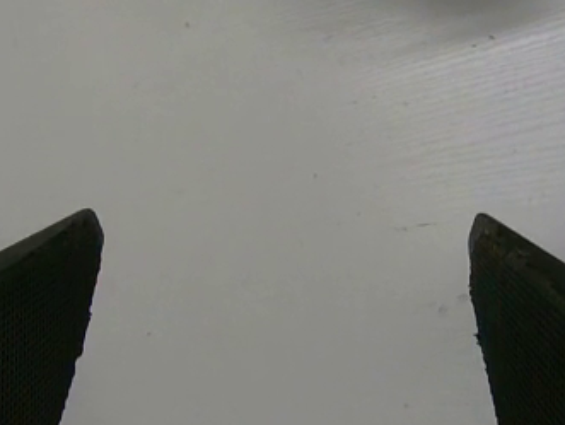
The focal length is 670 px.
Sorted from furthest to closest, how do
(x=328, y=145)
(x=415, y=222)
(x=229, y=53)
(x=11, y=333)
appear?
(x=229, y=53)
(x=328, y=145)
(x=415, y=222)
(x=11, y=333)

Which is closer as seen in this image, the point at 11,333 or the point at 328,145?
the point at 11,333

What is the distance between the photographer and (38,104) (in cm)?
62.3

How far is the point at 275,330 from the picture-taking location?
19.50 inches

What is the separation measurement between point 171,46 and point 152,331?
0.232 meters

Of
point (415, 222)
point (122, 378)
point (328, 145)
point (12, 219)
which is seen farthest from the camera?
point (12, 219)

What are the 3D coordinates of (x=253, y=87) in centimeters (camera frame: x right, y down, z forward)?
(-2.2, -9.5, 50.4)

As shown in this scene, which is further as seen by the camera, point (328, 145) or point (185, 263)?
point (185, 263)

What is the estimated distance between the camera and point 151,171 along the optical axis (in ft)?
1.820

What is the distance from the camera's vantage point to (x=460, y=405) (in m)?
0.428

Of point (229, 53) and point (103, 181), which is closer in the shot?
point (229, 53)

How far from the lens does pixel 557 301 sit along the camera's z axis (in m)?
0.095

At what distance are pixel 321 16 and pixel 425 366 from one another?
25.2cm

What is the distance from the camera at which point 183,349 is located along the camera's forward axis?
21.18 inches

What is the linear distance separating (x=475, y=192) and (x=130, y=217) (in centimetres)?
28.9

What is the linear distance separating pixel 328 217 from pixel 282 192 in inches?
1.64

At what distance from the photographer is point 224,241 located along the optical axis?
0.517 m

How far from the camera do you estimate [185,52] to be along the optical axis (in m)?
0.536

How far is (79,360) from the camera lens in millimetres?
596

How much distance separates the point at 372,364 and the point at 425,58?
208 millimetres

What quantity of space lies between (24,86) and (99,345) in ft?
0.830

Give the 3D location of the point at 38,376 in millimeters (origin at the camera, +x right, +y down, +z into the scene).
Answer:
(-43, 29, 122)

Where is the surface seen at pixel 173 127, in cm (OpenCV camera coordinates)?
(-8.8, -7.0, 54.2)
